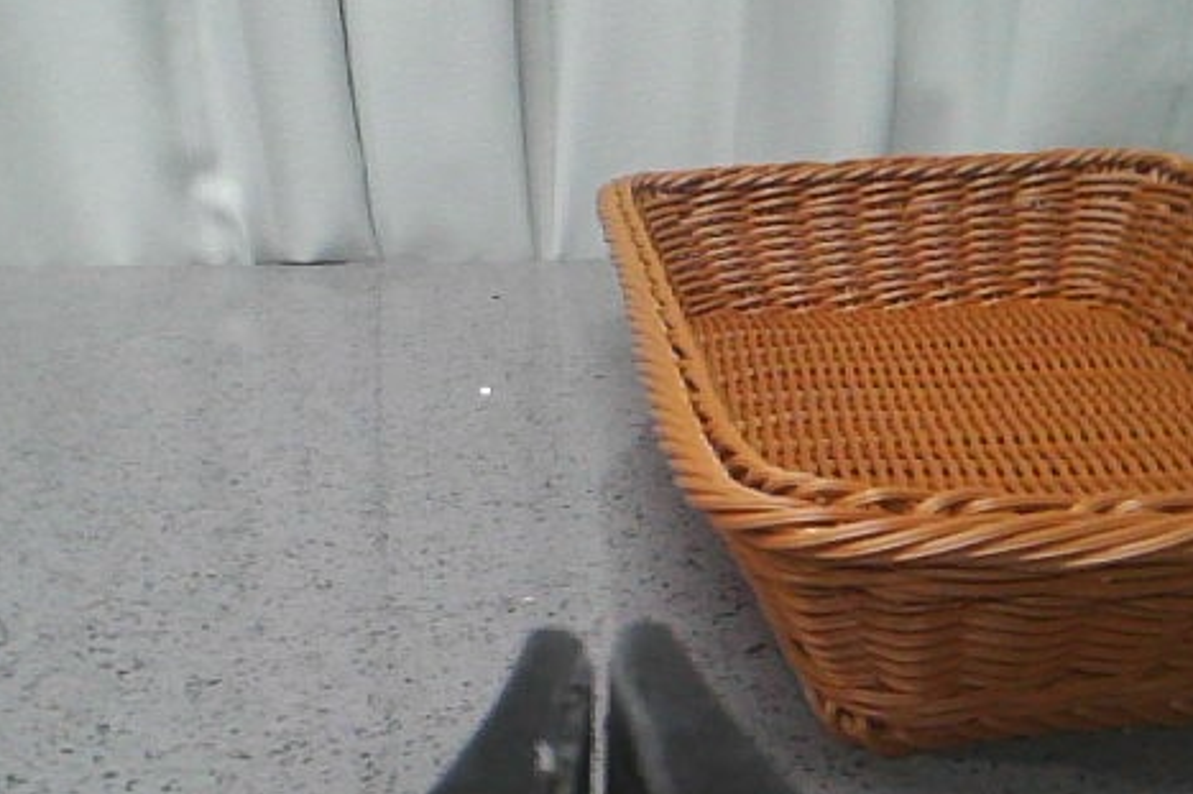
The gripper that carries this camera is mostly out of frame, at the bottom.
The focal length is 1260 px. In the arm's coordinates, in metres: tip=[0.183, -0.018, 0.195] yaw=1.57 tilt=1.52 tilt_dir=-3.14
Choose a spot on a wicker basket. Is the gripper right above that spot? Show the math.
Wicker basket: at (1000, 522)
Spot straight below the gripper: below the picture
Offset right in the picture ≈ 0.071 m
Offset up in the picture ≈ 0.095 m
Picture right, in the arm's axes = (cos(yaw), sin(yaw)) = (cos(1.57), sin(1.57)) = (0.001, 1.000)
Picture up, in the arm's axes = (-sin(yaw), cos(yaw)) = (-1.000, 0.001)
Move = offset right · picture right + offset up · picture up = 0.071 · (0.001, 1.000) + 0.095 · (-1.000, 0.001) = (-0.095, 0.071) m
Goal = tip + move = (0.183, -0.018) + (-0.095, 0.071) = (0.088, 0.053) m
Distance to move = √((-0.095)² + 0.071²) = 0.119 m
Lined up (within 0.02 m)? 0.119 ≥ 0.02, so no
